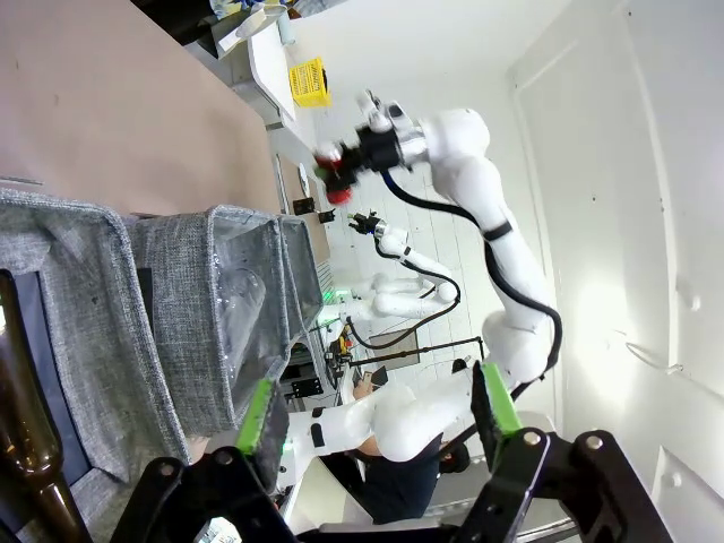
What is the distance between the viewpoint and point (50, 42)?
0.809 ft

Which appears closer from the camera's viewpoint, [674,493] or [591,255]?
[674,493]

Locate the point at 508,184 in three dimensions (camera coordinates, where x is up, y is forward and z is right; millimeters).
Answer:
(799, 3322, 1256)

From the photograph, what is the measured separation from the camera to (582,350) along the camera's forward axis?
304.3 cm

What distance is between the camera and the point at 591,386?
2952 millimetres

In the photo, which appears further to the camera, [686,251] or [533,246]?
[533,246]

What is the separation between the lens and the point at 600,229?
242.7 cm

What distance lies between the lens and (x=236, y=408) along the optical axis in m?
0.415

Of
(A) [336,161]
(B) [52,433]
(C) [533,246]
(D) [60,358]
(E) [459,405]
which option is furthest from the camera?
(C) [533,246]

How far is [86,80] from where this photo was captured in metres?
0.310

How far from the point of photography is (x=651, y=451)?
211.5cm

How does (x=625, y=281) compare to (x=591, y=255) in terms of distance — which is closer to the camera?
(x=625, y=281)

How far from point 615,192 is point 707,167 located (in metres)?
0.814

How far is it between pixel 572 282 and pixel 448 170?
274.2cm

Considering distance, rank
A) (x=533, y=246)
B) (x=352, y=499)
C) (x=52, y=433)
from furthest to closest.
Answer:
(x=533, y=246)
(x=352, y=499)
(x=52, y=433)

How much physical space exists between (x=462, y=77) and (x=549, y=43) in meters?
0.971

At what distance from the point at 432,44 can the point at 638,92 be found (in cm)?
139.6

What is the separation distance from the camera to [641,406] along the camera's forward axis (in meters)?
2.215

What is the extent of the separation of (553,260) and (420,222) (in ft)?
3.959

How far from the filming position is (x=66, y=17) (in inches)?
10.37

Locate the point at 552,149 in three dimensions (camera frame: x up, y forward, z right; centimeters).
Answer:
(97.5, 279.7, 144.8)

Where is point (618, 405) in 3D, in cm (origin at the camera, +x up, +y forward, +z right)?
(-95.0, 254.6, 190.5)

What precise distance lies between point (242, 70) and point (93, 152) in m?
0.876
